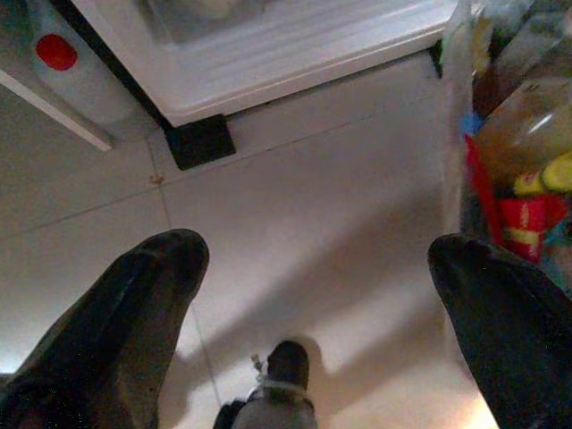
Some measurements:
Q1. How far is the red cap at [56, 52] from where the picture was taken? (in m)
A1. 0.494 m, roughly.

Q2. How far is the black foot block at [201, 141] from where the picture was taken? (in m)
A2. The camera is 0.666 m from the black foot block at [201, 141].

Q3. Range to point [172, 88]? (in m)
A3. Its depth is about 0.619 m.

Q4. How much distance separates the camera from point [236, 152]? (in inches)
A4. Depth: 26.5 in.

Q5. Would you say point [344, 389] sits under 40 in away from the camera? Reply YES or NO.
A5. YES

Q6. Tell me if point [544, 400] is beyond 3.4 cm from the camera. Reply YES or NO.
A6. YES

